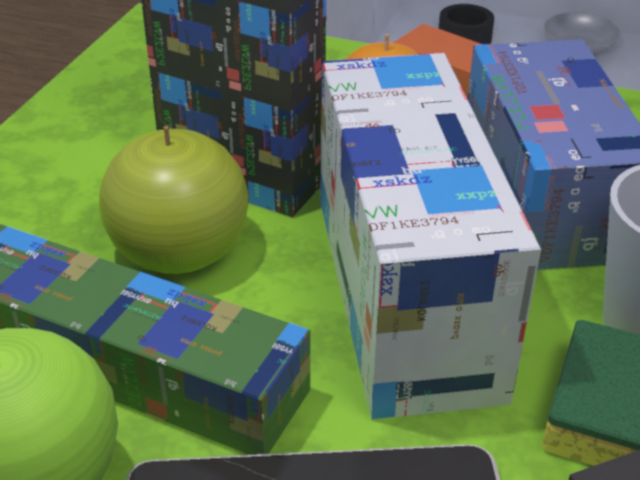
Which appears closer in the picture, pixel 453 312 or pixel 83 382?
pixel 83 382

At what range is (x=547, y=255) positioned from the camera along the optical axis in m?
0.526

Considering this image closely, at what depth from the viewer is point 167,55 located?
0.540m

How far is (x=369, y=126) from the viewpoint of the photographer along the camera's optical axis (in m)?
0.467

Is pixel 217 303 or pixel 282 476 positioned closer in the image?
pixel 282 476

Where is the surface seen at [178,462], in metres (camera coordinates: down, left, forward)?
(0.095, 0.060, 0.421)

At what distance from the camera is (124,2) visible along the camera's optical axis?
2.648 m

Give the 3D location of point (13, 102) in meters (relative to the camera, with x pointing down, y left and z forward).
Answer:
(-0.313, 0.699, 2.251)

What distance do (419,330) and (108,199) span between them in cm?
17.6

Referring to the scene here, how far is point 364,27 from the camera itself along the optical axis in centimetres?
179.6

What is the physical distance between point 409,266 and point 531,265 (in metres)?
0.051

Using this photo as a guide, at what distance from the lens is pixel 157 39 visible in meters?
0.537

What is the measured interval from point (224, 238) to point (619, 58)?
1517mm

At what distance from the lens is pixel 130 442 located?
44.0 cm

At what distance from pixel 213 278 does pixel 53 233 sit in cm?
10.0

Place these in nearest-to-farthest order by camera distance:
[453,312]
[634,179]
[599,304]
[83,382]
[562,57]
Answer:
[83,382], [453,312], [634,179], [599,304], [562,57]

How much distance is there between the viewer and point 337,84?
49.7 cm
